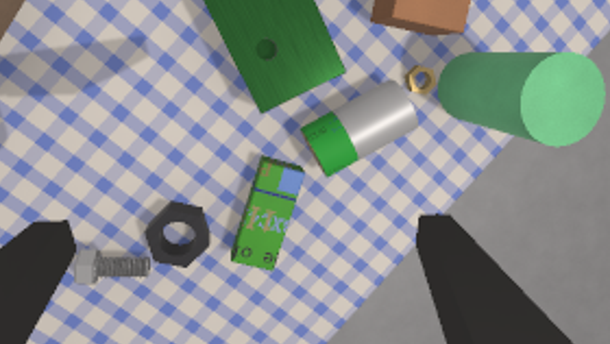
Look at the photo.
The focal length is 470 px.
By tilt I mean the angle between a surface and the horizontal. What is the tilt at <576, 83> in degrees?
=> approx. 0°
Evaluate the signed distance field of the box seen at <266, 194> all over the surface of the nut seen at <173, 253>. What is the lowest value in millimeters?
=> approx. 15 millimeters
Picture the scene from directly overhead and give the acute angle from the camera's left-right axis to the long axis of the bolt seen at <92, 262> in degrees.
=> approx. 5°
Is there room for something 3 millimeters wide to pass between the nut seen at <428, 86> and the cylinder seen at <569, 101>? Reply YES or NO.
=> YES
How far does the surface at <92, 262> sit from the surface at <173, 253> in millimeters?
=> approx. 43 millimeters
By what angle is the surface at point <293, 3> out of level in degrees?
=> approx. 0°
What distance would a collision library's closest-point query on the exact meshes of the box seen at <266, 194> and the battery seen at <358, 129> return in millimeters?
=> approx. 9 millimeters
